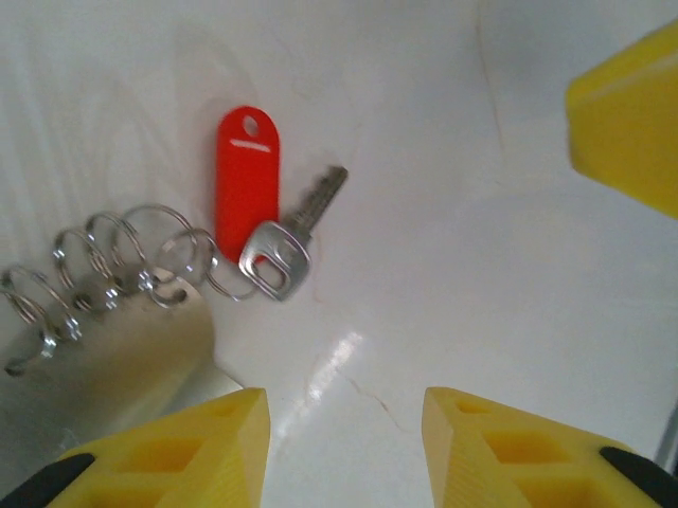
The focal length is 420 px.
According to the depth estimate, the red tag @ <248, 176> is 126 mm from the camera.
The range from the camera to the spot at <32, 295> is 103 mm.
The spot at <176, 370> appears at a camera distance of 118 mm.
